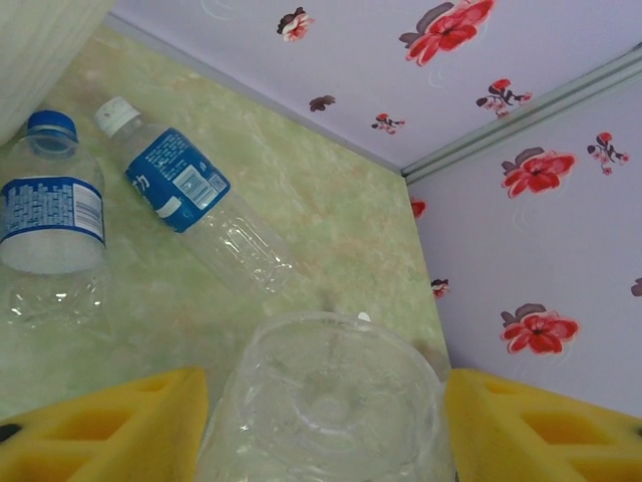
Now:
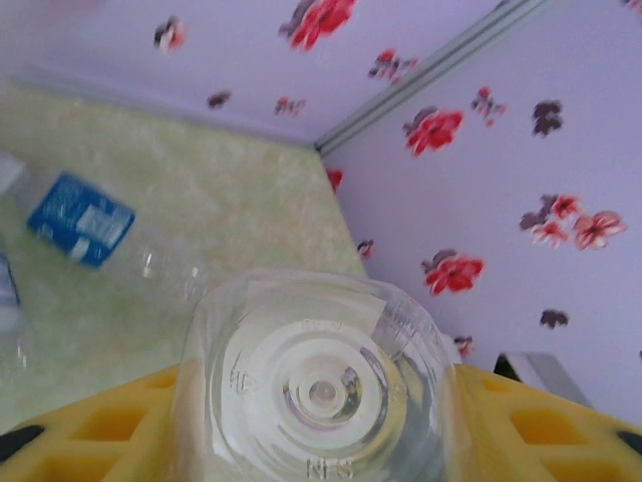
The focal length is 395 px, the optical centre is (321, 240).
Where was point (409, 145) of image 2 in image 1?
[507, 183]
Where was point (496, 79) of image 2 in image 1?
[619, 127]
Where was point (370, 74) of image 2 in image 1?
[477, 104]
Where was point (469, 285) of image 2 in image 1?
[557, 349]
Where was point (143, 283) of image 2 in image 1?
[223, 260]
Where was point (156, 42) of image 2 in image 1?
[279, 31]
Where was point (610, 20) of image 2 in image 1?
out of view
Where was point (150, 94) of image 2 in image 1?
[259, 85]
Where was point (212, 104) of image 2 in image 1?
[313, 108]
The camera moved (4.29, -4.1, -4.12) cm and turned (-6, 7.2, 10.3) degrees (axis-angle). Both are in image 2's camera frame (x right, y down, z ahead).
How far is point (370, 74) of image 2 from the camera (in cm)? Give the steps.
Match in image 1: (477, 104)
Lens distortion: small
With the camera's turn undone = (477, 104) rotated by (6, -7.2, -10.3) degrees = (398, 40)
Shift in y = 40 - 74 = -34 px
Pixels from centre = 40 - 240 = -200 px
Depth = (focal length · move down - pixels from centre · move ahead) / shift = (395 · (-4.1) - (-200) · (-4.12)) / (-34) = (-1619.5 - 824) / (-34) = -2443.5 / (-34) = 71.9 cm
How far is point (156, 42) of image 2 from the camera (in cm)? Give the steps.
Match in image 1: (279, 31)
Lens distortion: small
With the camera's turn undone = (279, 31) rotated by (6, -7.2, -10.3) degrees = (179, -15)
Shift in y = -15 - 42 = -57 px
Pixels from centre = -15 - 240 = -255 px
Depth = (focal length · move down - pixels from centre · move ahead) / shift = (395 · (-4.1) - (-255) · (-4.12)) / (-57) = (-1619.5 - 1050.6) / (-57) = -2670.1 / (-57) = 46.8 cm
